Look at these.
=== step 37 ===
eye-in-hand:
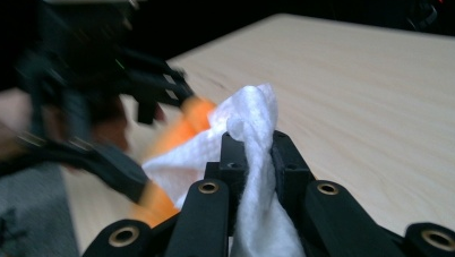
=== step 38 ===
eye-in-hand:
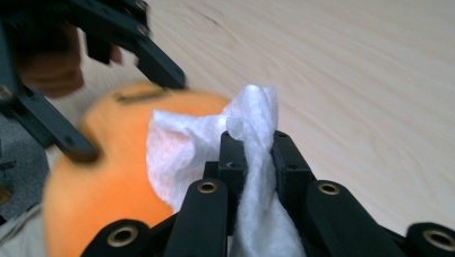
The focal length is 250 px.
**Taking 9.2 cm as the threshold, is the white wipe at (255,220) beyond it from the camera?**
no

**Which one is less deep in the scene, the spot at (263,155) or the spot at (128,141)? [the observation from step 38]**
the spot at (263,155)

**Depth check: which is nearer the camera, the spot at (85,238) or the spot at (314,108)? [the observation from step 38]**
the spot at (85,238)

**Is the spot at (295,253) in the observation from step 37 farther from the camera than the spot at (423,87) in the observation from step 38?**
no

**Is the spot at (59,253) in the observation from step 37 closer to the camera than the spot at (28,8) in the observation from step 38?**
no

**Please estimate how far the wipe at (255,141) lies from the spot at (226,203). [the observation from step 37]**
3.2 cm

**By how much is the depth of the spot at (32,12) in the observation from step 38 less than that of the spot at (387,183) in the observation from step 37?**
7.8 cm

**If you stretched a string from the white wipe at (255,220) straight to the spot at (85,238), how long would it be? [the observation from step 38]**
6.7 cm

